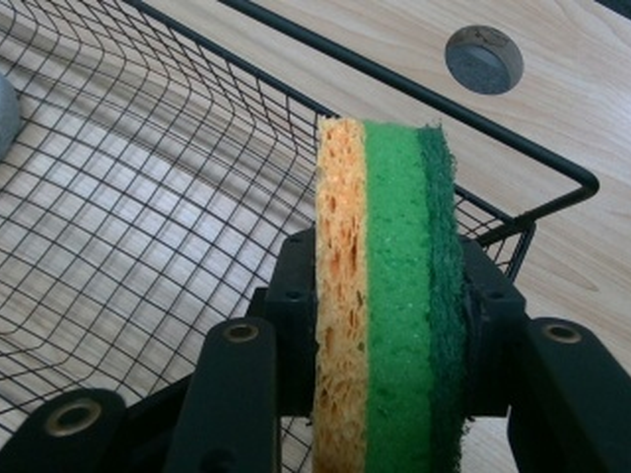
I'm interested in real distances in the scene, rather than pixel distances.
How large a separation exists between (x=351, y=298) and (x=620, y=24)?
308mm

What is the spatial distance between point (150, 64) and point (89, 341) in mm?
150

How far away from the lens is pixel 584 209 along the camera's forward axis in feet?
0.761

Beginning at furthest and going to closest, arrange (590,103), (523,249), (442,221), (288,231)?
(590,103) > (288,231) > (523,249) > (442,221)

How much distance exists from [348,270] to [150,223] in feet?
0.544

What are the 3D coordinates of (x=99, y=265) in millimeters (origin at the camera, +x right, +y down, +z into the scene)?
(-104, 14, 212)

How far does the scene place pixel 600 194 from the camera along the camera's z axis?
235 mm

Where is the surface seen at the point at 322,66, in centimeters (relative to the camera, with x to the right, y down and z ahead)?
(0.4, -9.8, 24.7)

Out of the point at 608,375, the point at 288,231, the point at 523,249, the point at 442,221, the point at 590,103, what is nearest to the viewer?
the point at 608,375

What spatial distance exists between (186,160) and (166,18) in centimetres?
7.9

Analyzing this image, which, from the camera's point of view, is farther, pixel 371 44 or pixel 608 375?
pixel 371 44

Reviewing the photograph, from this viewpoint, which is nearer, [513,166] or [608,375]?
[608,375]

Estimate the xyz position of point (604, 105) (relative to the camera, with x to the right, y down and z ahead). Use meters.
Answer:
(0.177, -0.080, 0.250)

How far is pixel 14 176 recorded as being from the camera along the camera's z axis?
22.2cm

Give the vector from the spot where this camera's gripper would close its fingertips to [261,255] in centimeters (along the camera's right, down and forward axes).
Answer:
(-4.2, 0.1, 10.5)

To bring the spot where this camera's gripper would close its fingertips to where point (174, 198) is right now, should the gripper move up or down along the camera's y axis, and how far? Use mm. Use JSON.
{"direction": "up", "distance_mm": 28}

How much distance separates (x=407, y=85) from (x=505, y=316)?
60 mm

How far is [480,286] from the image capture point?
79mm

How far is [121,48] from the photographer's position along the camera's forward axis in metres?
0.241

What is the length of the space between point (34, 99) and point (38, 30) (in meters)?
0.042

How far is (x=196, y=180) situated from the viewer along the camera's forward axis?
0.225m

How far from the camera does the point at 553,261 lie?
22.3 cm

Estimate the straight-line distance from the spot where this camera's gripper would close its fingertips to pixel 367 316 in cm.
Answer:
3.7

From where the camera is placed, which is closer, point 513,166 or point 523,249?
point 523,249

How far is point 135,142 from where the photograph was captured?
0.228 m

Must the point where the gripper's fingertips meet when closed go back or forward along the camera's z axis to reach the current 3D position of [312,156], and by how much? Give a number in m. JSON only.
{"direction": "forward", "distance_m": 0.120}

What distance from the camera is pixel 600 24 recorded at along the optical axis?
0.266 m
